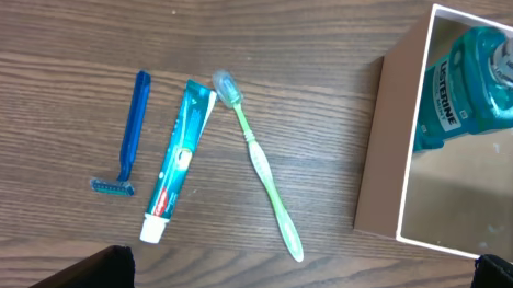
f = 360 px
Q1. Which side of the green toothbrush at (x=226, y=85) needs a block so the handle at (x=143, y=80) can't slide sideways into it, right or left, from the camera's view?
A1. left

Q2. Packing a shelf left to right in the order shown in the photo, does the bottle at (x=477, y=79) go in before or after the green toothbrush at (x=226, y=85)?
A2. after

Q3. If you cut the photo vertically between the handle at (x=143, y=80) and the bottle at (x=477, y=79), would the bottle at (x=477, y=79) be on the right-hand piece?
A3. yes

